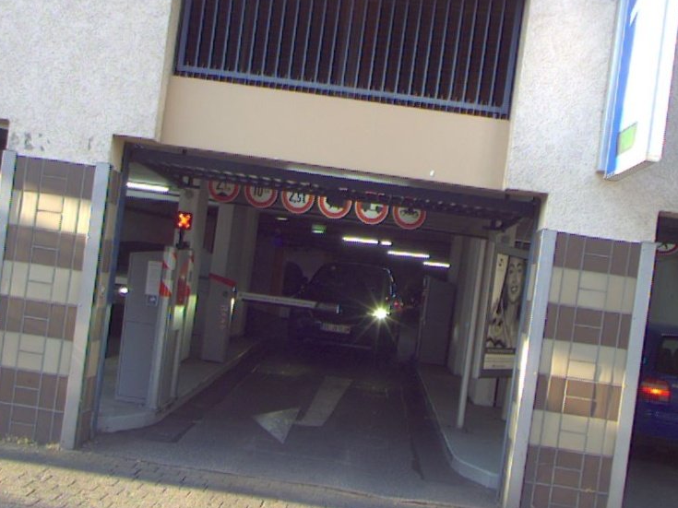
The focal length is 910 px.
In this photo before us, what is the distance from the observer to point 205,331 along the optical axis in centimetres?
1436

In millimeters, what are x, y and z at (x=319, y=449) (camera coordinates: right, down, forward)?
(-176, 1697, 8118)

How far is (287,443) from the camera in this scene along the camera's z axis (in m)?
8.26

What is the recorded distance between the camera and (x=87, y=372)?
6651 millimetres

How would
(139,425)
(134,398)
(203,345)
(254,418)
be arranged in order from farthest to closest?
(203,345) → (254,418) → (134,398) → (139,425)

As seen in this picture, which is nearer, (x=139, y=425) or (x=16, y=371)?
(x=16, y=371)

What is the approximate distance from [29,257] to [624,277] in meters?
4.33

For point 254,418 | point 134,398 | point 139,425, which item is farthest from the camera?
point 254,418

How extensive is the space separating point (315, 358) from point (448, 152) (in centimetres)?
896

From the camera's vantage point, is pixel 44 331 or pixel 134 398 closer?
pixel 44 331

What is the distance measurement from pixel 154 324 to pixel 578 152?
4045 millimetres

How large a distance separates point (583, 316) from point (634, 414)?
77 centimetres

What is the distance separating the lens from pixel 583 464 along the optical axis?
6.47 metres

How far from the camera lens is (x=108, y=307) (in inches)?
275

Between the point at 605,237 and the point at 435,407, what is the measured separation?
4.67 metres

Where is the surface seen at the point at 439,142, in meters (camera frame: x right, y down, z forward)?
(0.74, -0.79, 6.79)

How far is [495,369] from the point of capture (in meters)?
9.56

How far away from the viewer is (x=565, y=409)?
650 cm

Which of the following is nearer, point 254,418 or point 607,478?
point 607,478

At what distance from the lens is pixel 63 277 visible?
667 centimetres

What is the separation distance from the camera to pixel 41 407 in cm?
661

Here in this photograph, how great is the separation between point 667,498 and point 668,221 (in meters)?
2.60

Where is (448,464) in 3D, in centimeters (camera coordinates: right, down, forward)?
(98, 182, 811)
